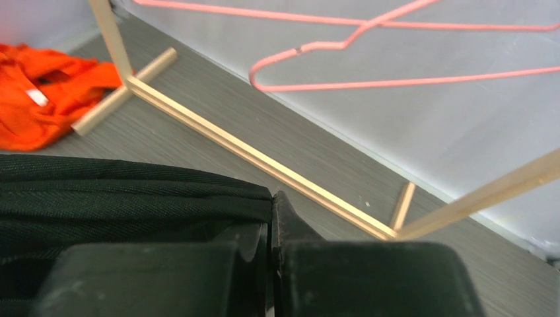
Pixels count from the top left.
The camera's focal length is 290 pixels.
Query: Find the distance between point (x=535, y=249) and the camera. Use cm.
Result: 57.7 cm.
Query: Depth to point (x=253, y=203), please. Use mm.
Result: 120 mm.
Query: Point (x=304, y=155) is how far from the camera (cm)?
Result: 59.6 cm.
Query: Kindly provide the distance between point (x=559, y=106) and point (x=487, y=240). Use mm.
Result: 295 mm.
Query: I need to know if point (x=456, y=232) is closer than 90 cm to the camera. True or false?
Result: True.
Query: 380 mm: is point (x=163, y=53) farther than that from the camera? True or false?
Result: True.
